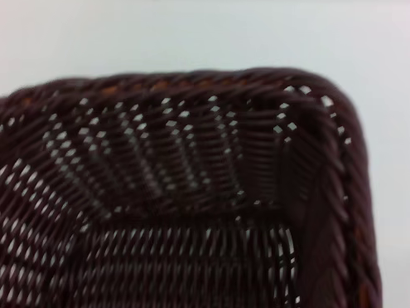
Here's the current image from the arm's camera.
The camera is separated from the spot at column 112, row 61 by 42.4 cm.
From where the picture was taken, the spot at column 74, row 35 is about 44.6 cm away.
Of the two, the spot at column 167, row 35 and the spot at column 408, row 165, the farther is the spot at column 167, row 35.
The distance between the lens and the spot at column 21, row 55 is 44.2 cm.
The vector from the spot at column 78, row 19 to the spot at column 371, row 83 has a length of 26.0 cm.
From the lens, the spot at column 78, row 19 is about 45.6 cm away.
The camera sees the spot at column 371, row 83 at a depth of 38.1 cm.
